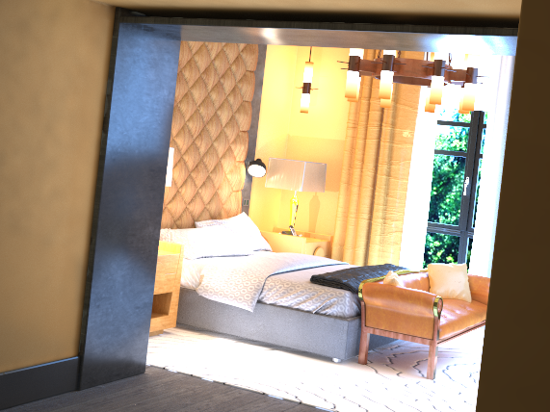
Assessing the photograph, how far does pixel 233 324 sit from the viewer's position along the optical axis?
661cm

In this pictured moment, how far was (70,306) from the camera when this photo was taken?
4.92 meters

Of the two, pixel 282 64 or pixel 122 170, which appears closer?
pixel 122 170

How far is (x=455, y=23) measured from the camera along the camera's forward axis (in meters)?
4.11

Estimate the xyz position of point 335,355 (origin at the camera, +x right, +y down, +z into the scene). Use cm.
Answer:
(44, 108, 618)

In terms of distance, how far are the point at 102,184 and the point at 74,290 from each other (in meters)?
0.61

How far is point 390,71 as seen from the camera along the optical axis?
6044 millimetres

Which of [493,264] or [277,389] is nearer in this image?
[493,264]

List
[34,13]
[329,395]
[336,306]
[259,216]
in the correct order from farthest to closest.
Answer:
[259,216]
[336,306]
[329,395]
[34,13]

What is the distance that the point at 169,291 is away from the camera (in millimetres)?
6554

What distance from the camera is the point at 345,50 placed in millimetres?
8868

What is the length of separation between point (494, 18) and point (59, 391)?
3089 millimetres

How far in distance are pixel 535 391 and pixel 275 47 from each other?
20.1 feet

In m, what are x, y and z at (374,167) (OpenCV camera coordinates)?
(0.99, -0.39, 8.50)

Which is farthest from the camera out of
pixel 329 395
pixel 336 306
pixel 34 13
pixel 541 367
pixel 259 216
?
pixel 259 216

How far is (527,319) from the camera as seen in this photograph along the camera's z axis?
3.18 m

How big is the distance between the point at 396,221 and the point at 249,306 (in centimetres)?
248

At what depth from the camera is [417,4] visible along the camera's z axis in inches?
147

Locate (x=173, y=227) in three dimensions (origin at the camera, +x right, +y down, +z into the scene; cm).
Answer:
(-88, 19, 755)

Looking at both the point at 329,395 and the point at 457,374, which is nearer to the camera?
the point at 329,395

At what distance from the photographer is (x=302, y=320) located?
249 inches

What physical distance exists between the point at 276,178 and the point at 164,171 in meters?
3.14

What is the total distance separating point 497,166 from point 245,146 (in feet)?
7.94
